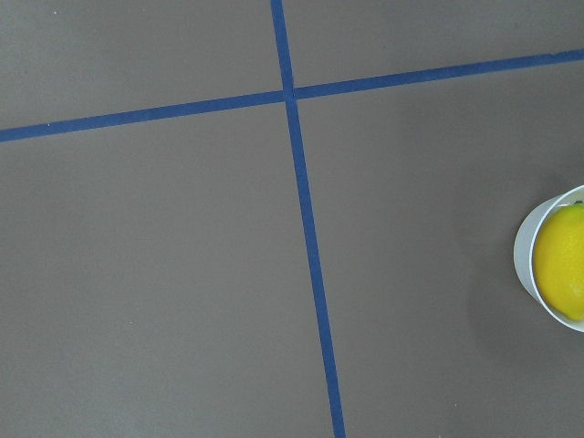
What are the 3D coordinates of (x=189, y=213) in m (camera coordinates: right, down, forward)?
(-0.089, -0.006, 0.368)

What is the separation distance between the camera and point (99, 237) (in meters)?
0.367

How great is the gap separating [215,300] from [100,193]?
5.34 inches

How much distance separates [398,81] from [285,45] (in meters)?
0.103

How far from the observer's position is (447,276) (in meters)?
0.377

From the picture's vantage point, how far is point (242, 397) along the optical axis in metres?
0.375

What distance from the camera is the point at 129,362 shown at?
0.371 meters

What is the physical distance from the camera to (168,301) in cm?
37.0

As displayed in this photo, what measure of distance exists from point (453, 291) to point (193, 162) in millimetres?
255

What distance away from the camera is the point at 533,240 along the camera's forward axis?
338 mm

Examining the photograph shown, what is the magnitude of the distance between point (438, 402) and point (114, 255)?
316mm

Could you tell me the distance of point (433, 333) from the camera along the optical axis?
37.8cm

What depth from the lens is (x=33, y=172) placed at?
0.363 metres

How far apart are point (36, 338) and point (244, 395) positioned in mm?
188

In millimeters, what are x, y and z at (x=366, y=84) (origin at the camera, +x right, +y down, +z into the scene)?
(65, -119, 369)

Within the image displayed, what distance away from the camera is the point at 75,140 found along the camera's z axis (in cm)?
36.3

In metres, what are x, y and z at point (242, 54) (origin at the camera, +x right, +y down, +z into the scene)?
(-0.043, -0.143, 0.365)

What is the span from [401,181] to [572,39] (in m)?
0.198
